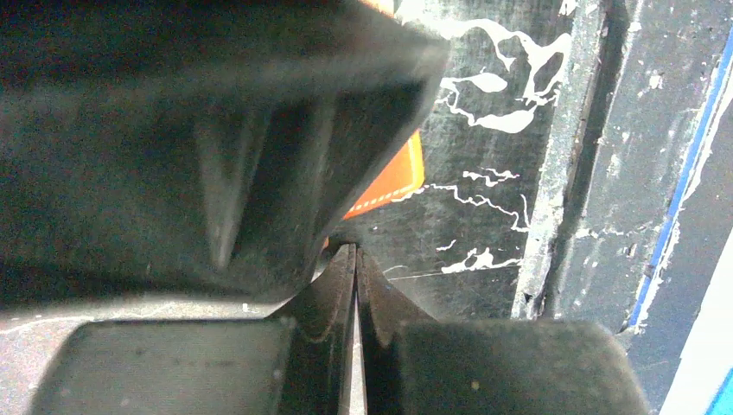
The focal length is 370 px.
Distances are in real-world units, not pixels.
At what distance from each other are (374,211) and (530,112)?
0.078 metres

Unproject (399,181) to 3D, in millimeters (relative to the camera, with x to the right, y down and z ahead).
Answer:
(14, -11, 135)

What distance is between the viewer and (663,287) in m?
0.225

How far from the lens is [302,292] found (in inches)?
3.73

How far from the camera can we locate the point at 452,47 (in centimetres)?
13.5

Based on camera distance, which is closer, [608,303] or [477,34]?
[477,34]

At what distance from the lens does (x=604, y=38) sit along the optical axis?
0.160 metres

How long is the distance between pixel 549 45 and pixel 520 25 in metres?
0.016

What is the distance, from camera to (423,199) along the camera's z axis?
0.503 feet

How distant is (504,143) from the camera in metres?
0.157

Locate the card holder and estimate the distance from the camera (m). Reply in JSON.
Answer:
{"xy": [393, 176], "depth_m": 0.134}

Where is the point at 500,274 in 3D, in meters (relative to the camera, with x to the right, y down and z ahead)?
(0.068, 0.031, 0.180)

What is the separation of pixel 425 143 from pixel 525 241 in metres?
0.075

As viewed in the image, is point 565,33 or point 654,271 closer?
point 565,33

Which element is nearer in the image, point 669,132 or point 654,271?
point 669,132

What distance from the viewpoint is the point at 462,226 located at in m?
0.164

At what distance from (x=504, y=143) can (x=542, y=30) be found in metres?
0.045

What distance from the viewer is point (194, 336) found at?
3.3cm
